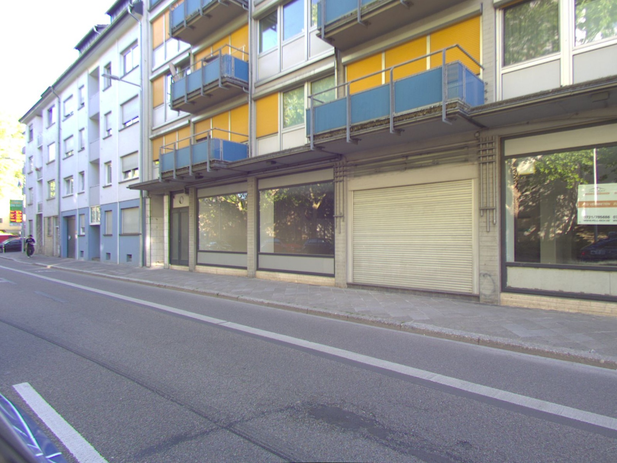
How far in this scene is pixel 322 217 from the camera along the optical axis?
2161 cm

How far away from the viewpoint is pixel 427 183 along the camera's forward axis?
8834 mm

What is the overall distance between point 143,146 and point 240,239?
271 inches

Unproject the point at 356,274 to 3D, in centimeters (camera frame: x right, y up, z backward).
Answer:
(129, -113, -1022)

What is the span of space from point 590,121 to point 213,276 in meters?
12.1

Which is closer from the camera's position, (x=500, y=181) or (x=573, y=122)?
(x=573, y=122)

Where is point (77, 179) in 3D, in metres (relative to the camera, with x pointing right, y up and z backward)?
(-15.59, 3.44, -26.87)

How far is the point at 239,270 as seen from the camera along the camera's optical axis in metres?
13.9

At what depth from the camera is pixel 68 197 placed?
28.5m

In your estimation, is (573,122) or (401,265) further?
(401,265)

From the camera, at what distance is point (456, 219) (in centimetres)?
834

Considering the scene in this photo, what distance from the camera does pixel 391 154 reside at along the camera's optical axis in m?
9.47

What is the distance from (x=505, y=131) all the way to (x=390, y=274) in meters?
4.09

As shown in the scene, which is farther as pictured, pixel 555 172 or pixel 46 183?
pixel 46 183

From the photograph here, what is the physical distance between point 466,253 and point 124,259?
18.4 metres

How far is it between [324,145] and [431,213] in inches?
118

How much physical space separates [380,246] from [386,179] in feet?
5.42

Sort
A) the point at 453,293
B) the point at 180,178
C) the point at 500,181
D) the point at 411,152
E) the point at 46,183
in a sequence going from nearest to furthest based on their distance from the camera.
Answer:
the point at 500,181 → the point at 453,293 → the point at 411,152 → the point at 180,178 → the point at 46,183

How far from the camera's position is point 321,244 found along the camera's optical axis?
2144 cm

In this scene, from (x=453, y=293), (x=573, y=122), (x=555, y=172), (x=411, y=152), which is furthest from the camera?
(x=555, y=172)

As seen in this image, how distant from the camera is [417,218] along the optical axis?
9015 mm

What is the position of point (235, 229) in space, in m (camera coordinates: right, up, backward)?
(-3.23, 0.10, -17.45)

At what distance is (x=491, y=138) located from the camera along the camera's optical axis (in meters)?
7.68
